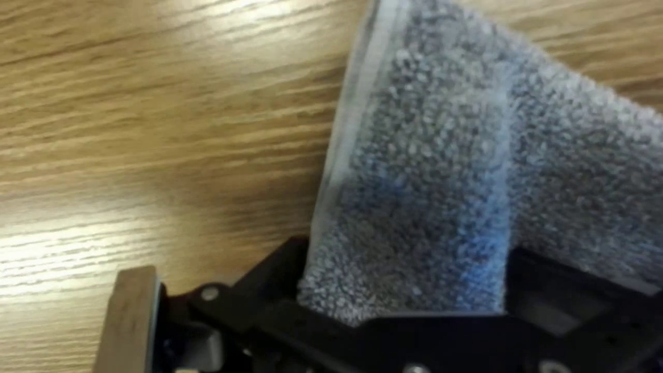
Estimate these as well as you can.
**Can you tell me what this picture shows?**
A grey-blue terry towel lies on a shiny wood-grain surface, with the dark parts of a gripper along the bottom edge.

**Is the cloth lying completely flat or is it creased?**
Creased, with a raised fold

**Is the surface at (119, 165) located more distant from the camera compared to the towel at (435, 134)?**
yep

